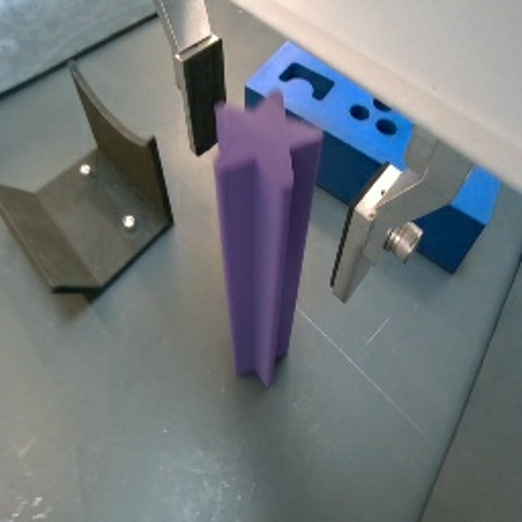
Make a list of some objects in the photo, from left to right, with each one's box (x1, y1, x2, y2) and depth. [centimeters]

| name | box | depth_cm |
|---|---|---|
| black plastic bracket | [0, 63, 173, 294] | 28.5 |
| purple star-shaped prism | [214, 94, 322, 385] | 11.3 |
| blue block with holes | [245, 43, 500, 273] | 27.9 |

